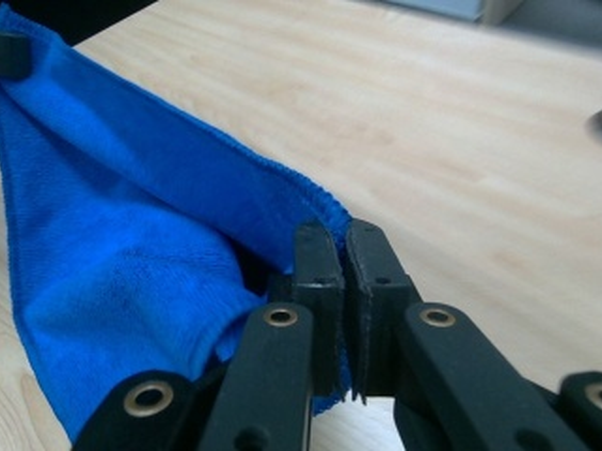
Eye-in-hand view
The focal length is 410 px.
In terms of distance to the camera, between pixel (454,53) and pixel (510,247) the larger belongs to pixel (454,53).
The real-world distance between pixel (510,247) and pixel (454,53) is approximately 8.7 inches.
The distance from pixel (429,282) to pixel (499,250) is 1.9 inches.
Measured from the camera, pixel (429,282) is 9.4 inches away.
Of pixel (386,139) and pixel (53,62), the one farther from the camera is pixel (386,139).
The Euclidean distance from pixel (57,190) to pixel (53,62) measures 2.8 inches.
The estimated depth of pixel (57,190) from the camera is 9.3 inches.
